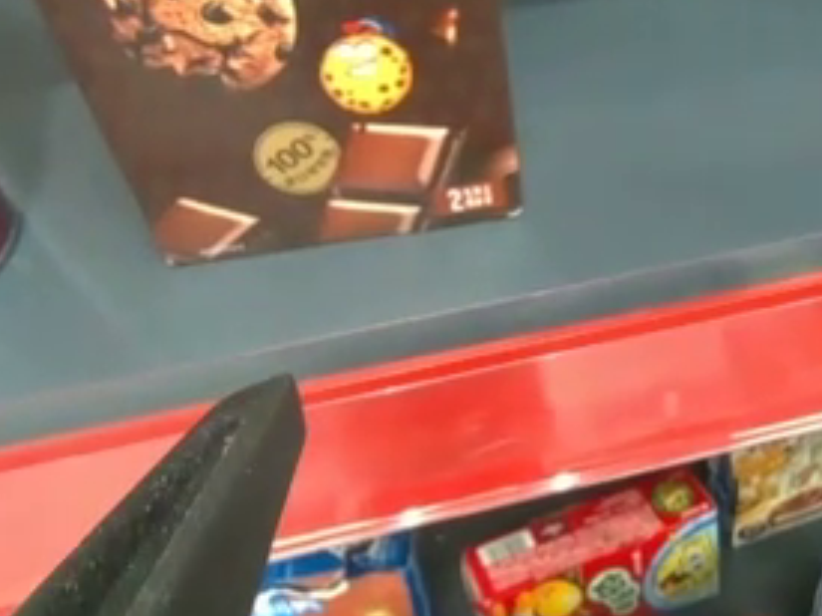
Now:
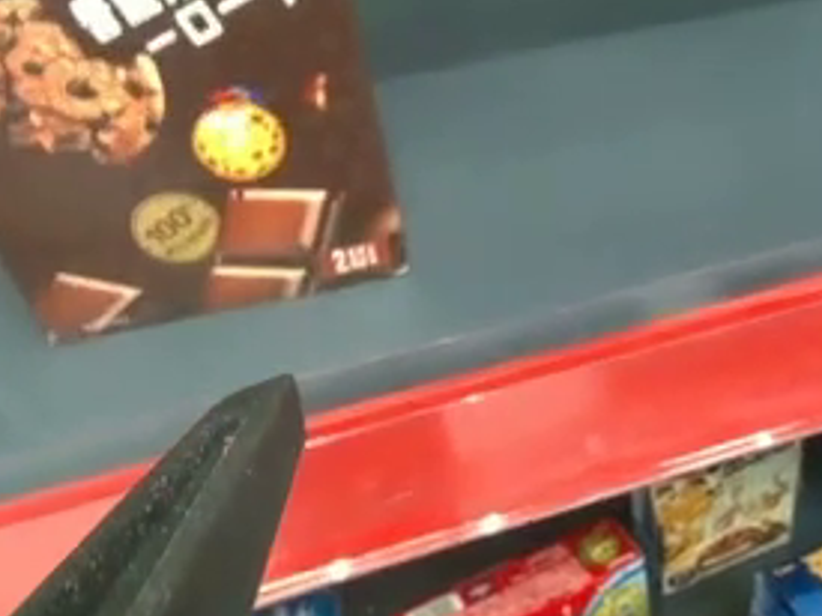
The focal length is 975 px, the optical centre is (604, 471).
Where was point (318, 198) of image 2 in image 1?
[439, 135]
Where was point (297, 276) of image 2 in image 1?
[411, 213]
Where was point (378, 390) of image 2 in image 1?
[485, 334]
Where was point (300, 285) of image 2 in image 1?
[413, 222]
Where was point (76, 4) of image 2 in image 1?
out of view
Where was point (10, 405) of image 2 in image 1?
[128, 326]
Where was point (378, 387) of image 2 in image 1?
[486, 331]
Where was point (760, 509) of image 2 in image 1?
out of view
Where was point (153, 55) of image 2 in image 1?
out of view
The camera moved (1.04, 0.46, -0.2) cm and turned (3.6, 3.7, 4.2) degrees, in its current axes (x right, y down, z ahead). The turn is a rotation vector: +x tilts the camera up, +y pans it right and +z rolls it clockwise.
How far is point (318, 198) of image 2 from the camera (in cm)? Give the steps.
Match in image 1: (439, 135)
Lens distortion: small
With the camera's turn undone = (439, 135) rotated by (-3.6, -3.7, -4.2) degrees = (355, 213)
Parallax in x = 355 - 318 = 37 px
Pixels from centre = 355 - 604 = -249 px
Depth = (focal length · move right - pixels from centre · move ahead) / parallax = (975 · 1.04 - (-249) · (-0.2)) / 37 = (1014 - 49.8) / 37 = 964.2 / 37 = 26.1 cm
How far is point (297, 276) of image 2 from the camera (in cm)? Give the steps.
Match in image 1: (411, 213)
Lens distortion: small
With the camera's turn undone = (411, 213) rotated by (-3.6, -3.7, -4.2) degrees = (332, 291)
Parallax in x = 332 - 297 = 35 px
Pixels from centre = 332 - 604 = -272 px
Depth = (focal length · move right - pixels from centre · move ahead) / parallax = (975 · 1.04 - (-272) · (-0.2)) / 35 = (1014 - 54.4) / 35 = 959.6 / 35 = 27.4 cm
